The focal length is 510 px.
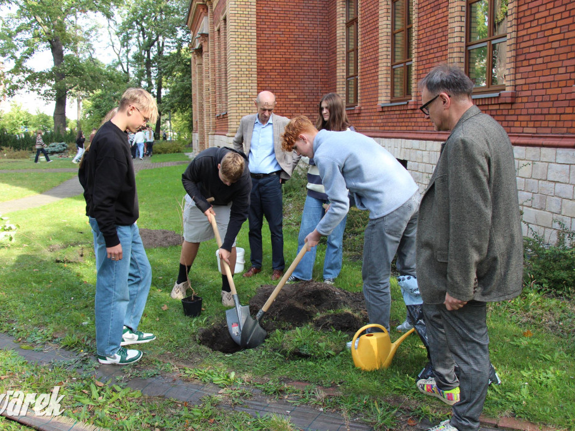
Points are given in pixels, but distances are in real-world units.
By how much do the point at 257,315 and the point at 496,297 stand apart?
7.78 ft

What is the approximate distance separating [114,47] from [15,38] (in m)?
16.8

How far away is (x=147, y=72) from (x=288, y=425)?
167 ft

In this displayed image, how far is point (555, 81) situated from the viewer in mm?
6115

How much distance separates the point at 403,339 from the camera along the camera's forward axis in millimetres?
3726

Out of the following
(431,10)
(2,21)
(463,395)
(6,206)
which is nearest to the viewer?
(463,395)

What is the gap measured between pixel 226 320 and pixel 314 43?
1147 cm

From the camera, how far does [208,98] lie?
2438 centimetres

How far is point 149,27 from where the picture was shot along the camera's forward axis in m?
48.1

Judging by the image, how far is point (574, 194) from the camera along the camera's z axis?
5.64m

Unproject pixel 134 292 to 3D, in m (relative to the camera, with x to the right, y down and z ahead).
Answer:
(-1.32, 0.66, 4.39)

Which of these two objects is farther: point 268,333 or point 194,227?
point 194,227

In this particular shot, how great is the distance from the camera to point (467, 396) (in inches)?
108

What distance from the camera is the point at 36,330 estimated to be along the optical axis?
4750mm

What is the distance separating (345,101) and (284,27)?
9.96 ft

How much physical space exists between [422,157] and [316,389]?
640 centimetres

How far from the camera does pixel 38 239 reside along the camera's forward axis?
27.7 ft

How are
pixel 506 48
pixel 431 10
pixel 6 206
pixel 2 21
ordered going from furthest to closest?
pixel 2 21, pixel 6 206, pixel 431 10, pixel 506 48

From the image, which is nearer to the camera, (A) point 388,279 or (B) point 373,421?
(B) point 373,421

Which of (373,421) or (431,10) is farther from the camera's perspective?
(431,10)

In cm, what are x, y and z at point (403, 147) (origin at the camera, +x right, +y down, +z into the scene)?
(224, -132, 986)

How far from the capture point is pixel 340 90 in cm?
1342

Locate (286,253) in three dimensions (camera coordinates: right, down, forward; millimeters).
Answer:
(-19, 552, 7352)
